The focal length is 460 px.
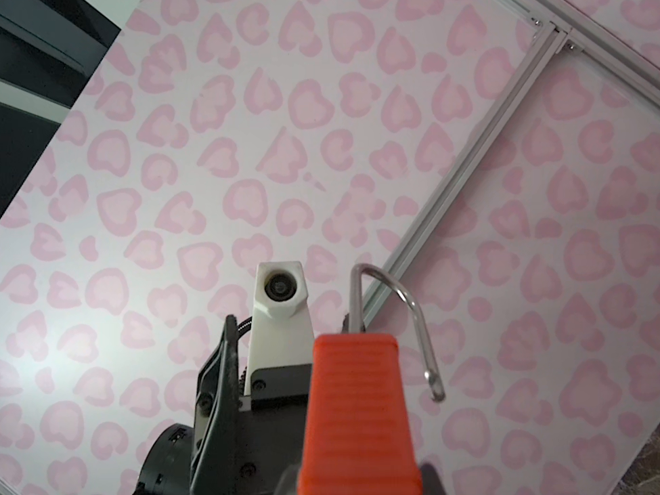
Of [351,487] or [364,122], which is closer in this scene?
[351,487]

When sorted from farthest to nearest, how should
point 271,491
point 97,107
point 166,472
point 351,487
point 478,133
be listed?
point 97,107 → point 478,133 → point 166,472 → point 271,491 → point 351,487

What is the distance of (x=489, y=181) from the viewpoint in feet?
2.177

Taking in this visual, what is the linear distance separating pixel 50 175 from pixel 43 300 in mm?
183

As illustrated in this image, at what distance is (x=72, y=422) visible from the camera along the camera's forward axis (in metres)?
0.736

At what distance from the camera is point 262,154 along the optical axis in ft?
2.304

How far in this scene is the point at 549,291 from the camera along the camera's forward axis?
0.658 m

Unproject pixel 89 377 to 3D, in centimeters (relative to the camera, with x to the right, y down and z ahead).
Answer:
(-37.1, 18.7, 73.4)

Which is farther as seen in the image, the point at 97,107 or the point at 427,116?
the point at 97,107

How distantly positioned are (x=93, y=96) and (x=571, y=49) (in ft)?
2.387

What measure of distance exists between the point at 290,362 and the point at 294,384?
0.071 ft

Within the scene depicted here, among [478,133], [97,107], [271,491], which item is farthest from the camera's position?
[97,107]

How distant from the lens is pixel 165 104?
28.23 inches

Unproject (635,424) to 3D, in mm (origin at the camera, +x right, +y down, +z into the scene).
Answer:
(444, 239, 641)

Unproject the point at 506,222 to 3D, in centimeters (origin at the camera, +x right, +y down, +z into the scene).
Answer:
(26.3, -3.5, 66.3)

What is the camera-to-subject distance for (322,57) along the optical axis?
688mm

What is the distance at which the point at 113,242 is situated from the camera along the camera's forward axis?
0.729 m

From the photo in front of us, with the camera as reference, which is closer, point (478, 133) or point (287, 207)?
point (478, 133)

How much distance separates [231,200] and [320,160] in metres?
0.148

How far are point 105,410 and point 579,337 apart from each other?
28.50 inches

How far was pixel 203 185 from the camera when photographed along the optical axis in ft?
2.341

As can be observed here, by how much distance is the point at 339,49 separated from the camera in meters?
0.684

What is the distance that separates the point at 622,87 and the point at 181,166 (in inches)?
26.15
